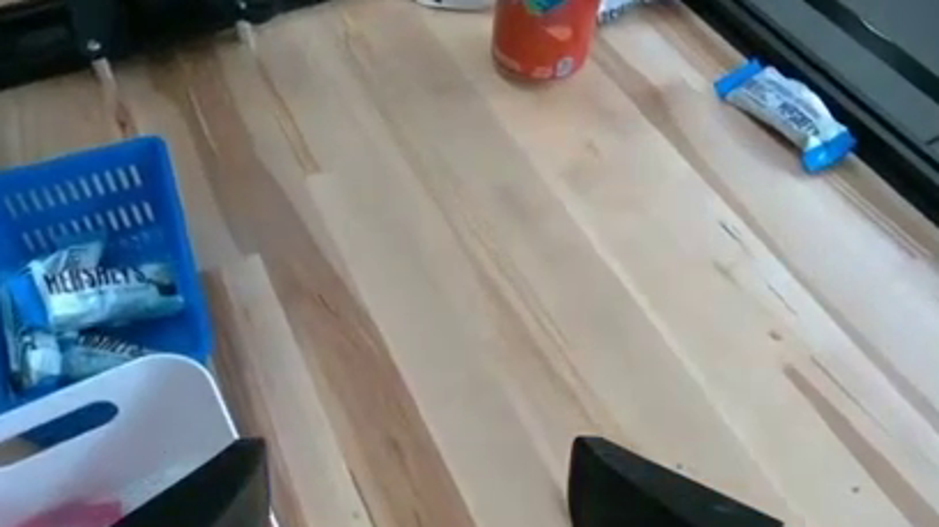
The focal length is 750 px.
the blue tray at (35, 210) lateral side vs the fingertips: left
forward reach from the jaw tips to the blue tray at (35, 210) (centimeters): 31.6
